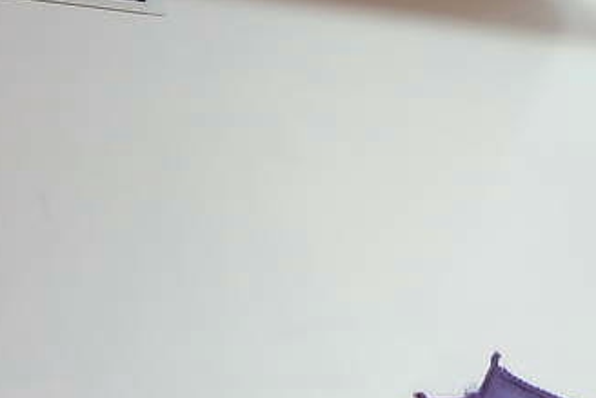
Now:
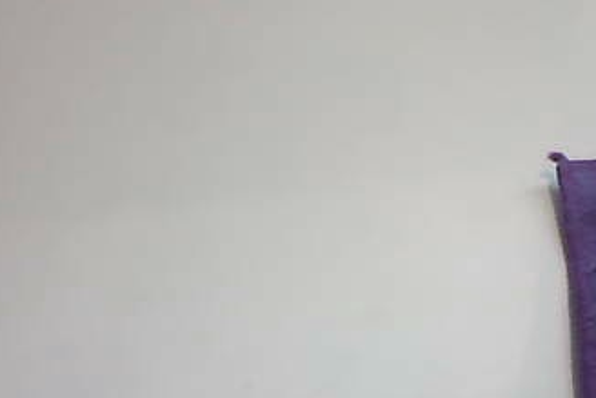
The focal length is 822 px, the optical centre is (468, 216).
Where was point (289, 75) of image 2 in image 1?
[227, 302]
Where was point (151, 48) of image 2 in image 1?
[122, 269]
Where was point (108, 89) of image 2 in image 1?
[85, 306]
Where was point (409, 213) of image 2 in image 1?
out of view
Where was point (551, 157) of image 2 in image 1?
[416, 395]
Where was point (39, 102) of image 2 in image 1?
[31, 314]
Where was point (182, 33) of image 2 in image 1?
[148, 257]
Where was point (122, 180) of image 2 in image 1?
[90, 389]
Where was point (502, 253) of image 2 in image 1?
out of view
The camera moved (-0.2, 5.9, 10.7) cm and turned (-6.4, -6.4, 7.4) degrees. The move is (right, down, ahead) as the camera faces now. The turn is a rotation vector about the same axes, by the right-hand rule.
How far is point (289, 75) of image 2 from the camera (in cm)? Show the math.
Match in image 1: (227, 302)
Lens distortion: small
Without the rotation = (227, 302) rotated by (6.4, 6.4, -7.4) degrees = (332, 233)
Parallax in y = 233 - 75 = 158 px
Pixels from centre = 233 - 216 = 17 px
Depth = (focal length * move down - pixels from centre * move ahead) / parallax = (822 * 5.9 - 17 * 10.7) / 158 = (4849.8 - 181.9) / 158 = 4667.9 / 158 = 29.5 cm
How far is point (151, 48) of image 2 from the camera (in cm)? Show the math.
Match in image 1: (122, 269)
Lens distortion: small
Without the rotation = (122, 269) rotated by (6.4, 6.4, -7.4) degrees = (230, 213)
Parallax in y = 213 - 48 = 165 px
Pixels from centre = 213 - 216 = -3 px
Depth = (focal length * move down - pixels from centre * move ahead) / parallax = (822 * 5.9 - (-3) * 10.7) / 165 = (4849.8 - (-32.1)) / 165 = 4881.9 / 165 = 29.6 cm
